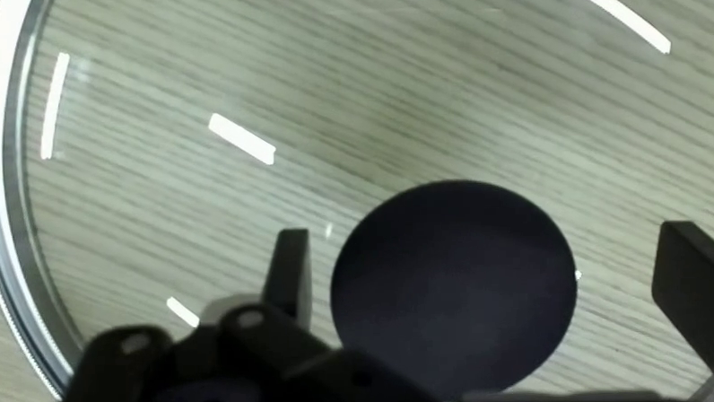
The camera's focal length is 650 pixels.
- Depth-wise, the black knob at (455, 285) or the point at (53, 162): which comes first? Tell me briefly.
- The black knob at (455, 285) is closest.
- Depth-wise, the point at (230, 397) or the point at (667, 256): which comes first? Tell me briefly.
- The point at (230, 397) is closest.
- Depth-wise, the point at (631, 345) or the point at (15, 217): which comes first? Tell me briefly.
- The point at (15, 217) is closest.
- How far is the point at (631, 345) from the black knob at (455, 285) (mm)? Tell me briefly.
- Just about 123 mm.
- For this image, determine the depth of the point at (284, 171). [mm] Tell me briefly.
- Its depth is about 211 mm.
